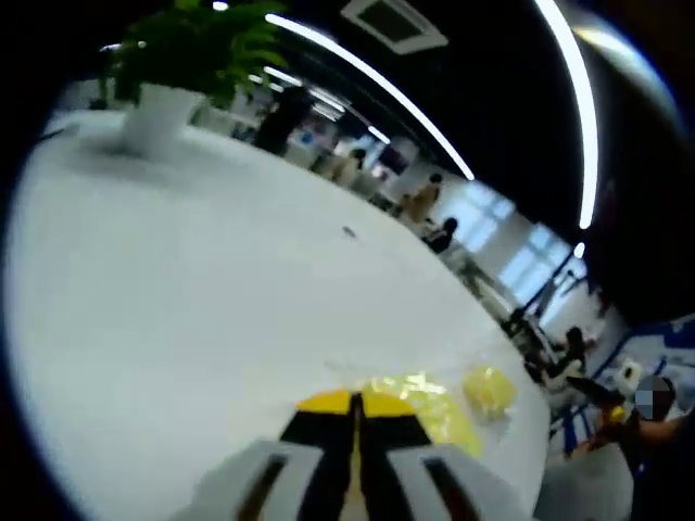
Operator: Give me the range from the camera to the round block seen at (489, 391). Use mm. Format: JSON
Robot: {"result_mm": 219}
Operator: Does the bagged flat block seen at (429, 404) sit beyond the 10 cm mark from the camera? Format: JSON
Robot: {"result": true}
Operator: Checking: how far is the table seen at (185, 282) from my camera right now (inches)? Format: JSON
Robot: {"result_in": 5.3}
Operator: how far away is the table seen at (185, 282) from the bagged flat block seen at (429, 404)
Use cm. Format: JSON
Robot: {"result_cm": 19.7}
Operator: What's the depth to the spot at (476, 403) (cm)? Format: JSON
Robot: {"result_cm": 23.1}
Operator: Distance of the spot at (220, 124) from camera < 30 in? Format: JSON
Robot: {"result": false}
